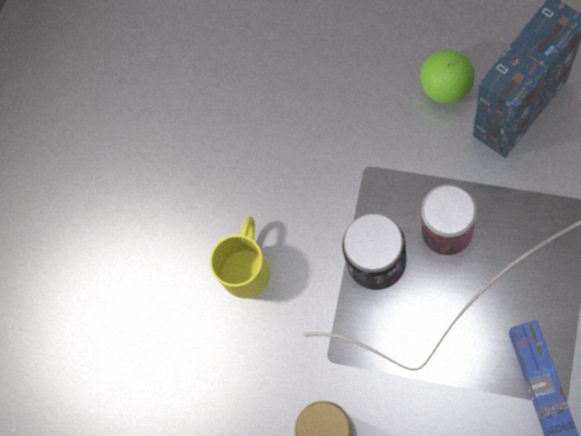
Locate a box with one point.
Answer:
[527, 75]

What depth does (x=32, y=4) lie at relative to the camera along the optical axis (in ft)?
5.38

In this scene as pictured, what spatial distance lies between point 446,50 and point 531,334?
0.43 m

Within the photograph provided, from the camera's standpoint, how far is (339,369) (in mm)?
1411

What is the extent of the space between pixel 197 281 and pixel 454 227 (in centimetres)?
38.9

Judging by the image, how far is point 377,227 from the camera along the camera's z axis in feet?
4.40

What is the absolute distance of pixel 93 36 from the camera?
160.8 cm

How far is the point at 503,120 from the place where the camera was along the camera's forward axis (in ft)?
4.43

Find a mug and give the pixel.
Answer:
(240, 263)

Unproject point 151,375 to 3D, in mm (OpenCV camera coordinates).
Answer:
(-199, 226, 1442)

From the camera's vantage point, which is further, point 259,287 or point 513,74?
point 259,287

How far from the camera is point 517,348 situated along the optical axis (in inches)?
53.21

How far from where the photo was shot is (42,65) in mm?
1605

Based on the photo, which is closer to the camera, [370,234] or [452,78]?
[370,234]

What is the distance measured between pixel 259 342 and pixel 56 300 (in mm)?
312

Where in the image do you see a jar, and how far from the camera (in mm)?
[374,251], 1334 mm

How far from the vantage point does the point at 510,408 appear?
1.37m

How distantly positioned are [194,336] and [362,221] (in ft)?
1.00

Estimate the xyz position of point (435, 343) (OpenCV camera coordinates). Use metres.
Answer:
(0.203, 0.177, 1.403)
